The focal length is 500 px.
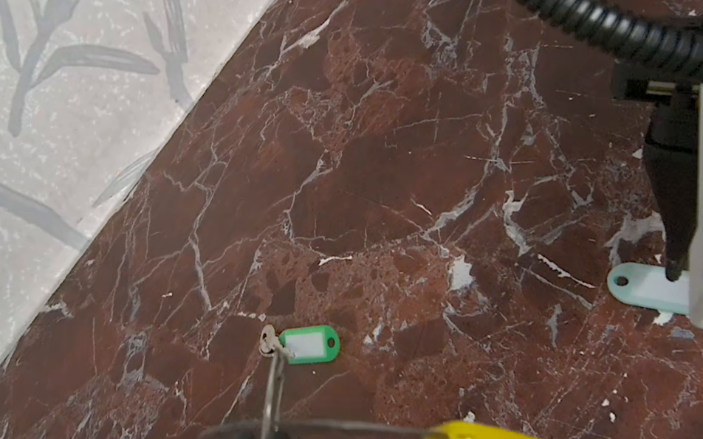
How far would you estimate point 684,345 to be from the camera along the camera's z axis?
0.273 meters

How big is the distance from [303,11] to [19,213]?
0.380 metres

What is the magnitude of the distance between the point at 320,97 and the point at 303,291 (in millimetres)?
179

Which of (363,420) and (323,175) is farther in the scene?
(323,175)

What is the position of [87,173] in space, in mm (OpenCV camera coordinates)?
(-309, -50, 534)

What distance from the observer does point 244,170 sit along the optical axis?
1.526ft

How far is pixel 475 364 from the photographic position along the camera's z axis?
30.6 centimetres

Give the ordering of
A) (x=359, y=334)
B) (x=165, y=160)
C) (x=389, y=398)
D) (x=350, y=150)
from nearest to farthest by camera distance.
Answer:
(x=389, y=398), (x=359, y=334), (x=350, y=150), (x=165, y=160)

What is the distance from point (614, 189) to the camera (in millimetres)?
317

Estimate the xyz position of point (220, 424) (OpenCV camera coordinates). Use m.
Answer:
(-0.096, 0.136, 0.356)

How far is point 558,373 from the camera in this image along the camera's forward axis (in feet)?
0.943

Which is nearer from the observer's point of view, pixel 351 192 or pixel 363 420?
pixel 363 420

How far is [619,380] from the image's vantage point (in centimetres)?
27.7

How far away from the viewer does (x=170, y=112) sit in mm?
578

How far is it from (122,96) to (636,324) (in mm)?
506

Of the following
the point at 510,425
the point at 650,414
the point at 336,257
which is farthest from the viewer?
the point at 336,257

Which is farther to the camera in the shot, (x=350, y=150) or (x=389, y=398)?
(x=350, y=150)

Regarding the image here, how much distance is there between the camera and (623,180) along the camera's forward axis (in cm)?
31.7

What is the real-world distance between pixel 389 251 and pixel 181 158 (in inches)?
10.98

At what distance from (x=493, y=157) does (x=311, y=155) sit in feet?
0.498

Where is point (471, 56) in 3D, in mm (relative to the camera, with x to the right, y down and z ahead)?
(91, -122, 406)

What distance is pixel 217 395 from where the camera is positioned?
1.213 ft

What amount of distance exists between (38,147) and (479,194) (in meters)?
0.446
